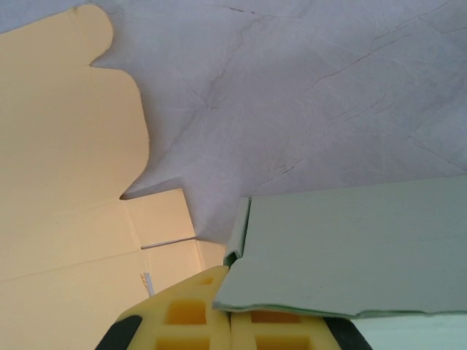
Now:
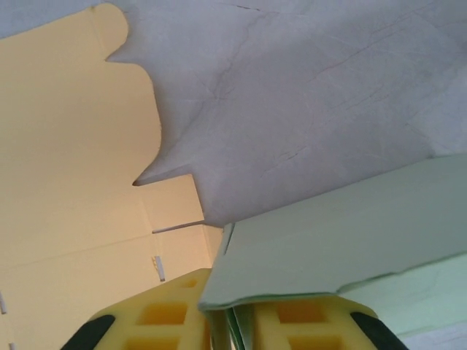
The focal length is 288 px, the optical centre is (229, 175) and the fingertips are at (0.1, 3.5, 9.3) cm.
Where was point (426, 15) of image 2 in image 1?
[431, 21]
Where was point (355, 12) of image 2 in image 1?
[356, 16]
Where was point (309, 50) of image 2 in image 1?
[307, 57]
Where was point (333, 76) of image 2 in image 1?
[333, 85]
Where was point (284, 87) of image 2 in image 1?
[280, 96]
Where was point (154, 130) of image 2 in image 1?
[142, 141]
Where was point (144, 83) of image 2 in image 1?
[131, 91]
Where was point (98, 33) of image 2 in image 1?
[82, 36]
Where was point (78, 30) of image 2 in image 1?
[59, 32]
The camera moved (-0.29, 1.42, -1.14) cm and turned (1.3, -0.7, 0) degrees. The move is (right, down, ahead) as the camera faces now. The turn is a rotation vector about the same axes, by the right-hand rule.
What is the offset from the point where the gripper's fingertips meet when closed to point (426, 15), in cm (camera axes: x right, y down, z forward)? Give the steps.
In image 1: (431, 21)
Lens distortion: small
Without the rotation = (431, 21) rotated by (-1.3, 0.7, 0) degrees = (434, 28)
Shift in y = 28 - 15 = 13 px
Pixels from centre = 28 - 175 = -147 px
Depth = (focal length * move down - pixels from centre * move ahead) / shift = (288 * 1.42 - (-147) * (-1.14)) / 13 = (408.96 - 167.58) / 13 = 241.38 / 13 = 18.6 cm
Right of the camera: about 12.9 cm
Down from the camera: about -10.6 cm
From the fingertips = (right, down, depth) - fingertips = (12.9, -10.6, 18.6) - (0.1, 3.5, 9.3) = (12.8, -14.1, 9.3) cm
Between the fingers? no
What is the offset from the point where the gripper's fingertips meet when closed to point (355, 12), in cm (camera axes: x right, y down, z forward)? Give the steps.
In image 1: (356, 16)
Lens distortion: small
Without the rotation = (356, 16) rotated by (-1.3, 0.7, 0) degrees = (359, 24)
Shift in y = 24 - 12 = 12 px
Pixels from centre = 24 - 175 = -151 px
Depth = (focal length * move down - pixels from centre * move ahead) / shift = (288 * 1.42 - (-151) * (-1.14)) / 12 = (408.96 - 172.14) / 12 = 236.82 / 12 = 19.7 cm
Right of the camera: about 8.8 cm
Down from the camera: about -11.4 cm
From the fingertips = (right, down, depth) - fingertips = (8.8, -11.4, 19.7) - (0.1, 3.5, 9.3) = (8.7, -14.9, 10.4) cm
Between the fingers? no
